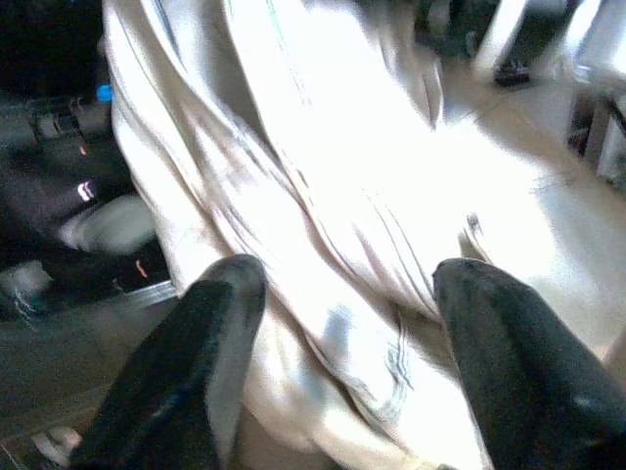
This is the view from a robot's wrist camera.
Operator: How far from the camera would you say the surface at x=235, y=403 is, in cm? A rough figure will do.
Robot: The camera is 8 centimetres from the surface at x=235, y=403.
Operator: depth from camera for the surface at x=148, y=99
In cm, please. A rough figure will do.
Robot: Around 19 centimetres.
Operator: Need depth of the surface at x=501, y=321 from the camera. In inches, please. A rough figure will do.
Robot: It's about 3 inches away.
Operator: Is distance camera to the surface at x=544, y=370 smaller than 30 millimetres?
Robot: no
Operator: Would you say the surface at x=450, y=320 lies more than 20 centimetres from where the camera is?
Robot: no
